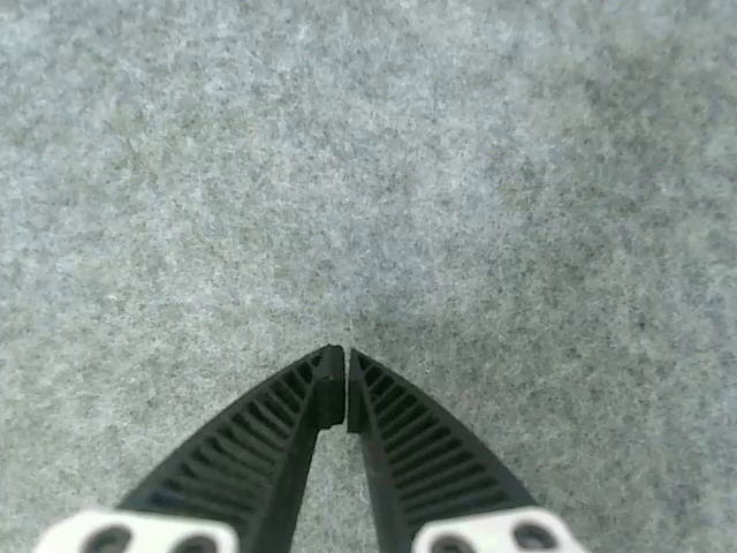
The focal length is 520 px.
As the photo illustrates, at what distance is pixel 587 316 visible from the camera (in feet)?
0.454

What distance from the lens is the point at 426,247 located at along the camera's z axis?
14.1cm

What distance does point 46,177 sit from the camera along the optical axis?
0.145 meters

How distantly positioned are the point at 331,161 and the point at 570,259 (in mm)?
71

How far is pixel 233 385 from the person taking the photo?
0.138 meters

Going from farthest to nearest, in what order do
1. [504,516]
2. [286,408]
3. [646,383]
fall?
[646,383] > [286,408] > [504,516]

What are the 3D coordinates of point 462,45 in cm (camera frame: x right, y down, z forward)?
(2.3, -6.6, 14.8)

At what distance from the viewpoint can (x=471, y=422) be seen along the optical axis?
0.444 feet

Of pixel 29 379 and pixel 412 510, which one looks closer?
pixel 412 510

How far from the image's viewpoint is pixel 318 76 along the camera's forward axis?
147 millimetres

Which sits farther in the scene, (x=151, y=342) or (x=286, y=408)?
(x=151, y=342)

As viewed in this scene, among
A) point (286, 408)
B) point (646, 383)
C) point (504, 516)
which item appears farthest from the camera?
point (646, 383)

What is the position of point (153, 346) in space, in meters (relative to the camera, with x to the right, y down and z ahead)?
(-0.061, 0.018, 0.139)

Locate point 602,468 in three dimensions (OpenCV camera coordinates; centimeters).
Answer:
(5.7, 4.9, 13.3)

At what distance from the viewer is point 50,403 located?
5.43 inches

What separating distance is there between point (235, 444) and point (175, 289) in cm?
6.3

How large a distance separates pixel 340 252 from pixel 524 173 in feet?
0.181

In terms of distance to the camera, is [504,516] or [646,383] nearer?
[504,516]

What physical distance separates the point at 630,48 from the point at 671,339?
81 mm

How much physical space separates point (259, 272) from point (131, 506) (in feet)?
0.243

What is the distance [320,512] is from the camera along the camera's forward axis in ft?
0.436

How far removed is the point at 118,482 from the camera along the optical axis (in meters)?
0.136

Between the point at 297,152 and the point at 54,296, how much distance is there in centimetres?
7.6
